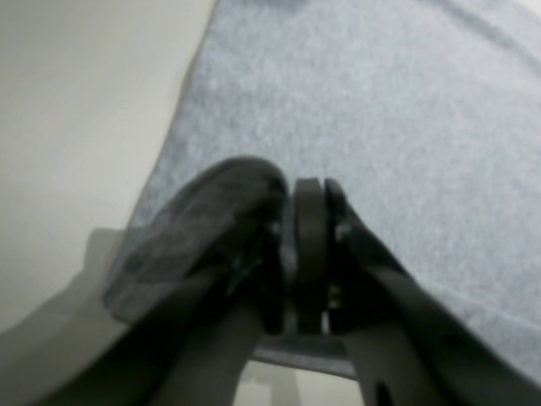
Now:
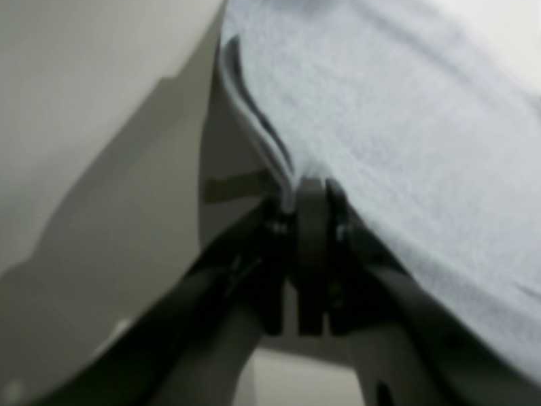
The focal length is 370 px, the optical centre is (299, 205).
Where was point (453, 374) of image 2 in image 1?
on the gripper
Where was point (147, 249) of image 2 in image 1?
[79, 323]
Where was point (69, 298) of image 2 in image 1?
out of view
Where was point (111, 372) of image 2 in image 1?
on the gripper
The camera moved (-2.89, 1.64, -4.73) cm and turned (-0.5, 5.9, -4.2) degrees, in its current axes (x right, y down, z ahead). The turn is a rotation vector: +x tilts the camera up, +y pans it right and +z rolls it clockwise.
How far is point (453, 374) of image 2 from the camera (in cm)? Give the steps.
Match in image 1: it moves with the camera, so can't triangulate
Depth by eye ≈ 5.5 cm
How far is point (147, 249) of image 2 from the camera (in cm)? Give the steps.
Match in image 1: (79, 323)
Lens distortion: small
Without the rotation = (79, 323) rotated by (0.5, -5.9, 4.2) degrees = (16, 309)
Disparity in x = 16 - 147 = -131 px
Pixels from centre = 16 - 299 = -283 px
Depth = (focal length × move right - pixels from centre × move ahead) / disparity = (370 × (-2.89) - (-283) × (-4.73)) / (-131) = (-1069.3 - 1338.59) / (-131) = -2407.89 / (-131) = 18.4 cm
